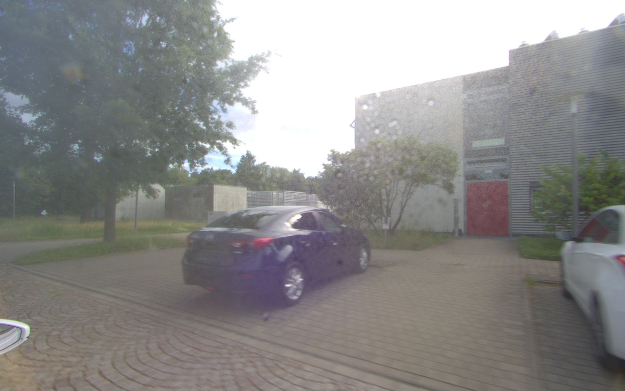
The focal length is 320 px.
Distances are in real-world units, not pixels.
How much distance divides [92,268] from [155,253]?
2658 millimetres

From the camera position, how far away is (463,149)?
16189 millimetres

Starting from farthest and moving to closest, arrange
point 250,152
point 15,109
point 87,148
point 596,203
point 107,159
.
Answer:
point 250,152
point 107,159
point 87,148
point 15,109
point 596,203

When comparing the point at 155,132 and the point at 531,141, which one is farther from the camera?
the point at 531,141

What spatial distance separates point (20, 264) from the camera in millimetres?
8023

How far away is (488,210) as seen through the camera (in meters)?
15.5

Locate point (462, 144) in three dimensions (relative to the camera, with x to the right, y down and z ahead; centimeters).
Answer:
(759, -275, 1618)

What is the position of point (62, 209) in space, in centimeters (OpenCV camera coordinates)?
(-3853, 121, 4929)

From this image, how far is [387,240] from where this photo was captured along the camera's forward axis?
1169 centimetres

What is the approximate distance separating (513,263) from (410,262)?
2.45 meters

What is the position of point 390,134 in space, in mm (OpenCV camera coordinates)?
(4402, -3676, 18252)

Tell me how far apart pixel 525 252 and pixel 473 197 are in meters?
7.23

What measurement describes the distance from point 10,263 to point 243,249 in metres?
8.07

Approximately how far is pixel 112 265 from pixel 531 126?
17.1 m

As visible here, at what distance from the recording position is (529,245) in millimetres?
10236

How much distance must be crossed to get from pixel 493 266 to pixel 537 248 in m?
2.95

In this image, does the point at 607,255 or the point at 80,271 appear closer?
the point at 607,255

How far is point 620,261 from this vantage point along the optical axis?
2.74m

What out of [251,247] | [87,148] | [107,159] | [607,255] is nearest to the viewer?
[607,255]

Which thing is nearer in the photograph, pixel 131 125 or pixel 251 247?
pixel 251 247

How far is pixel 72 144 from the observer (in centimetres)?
1008

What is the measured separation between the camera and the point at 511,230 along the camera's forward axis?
43.5 ft

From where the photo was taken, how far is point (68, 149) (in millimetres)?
10148
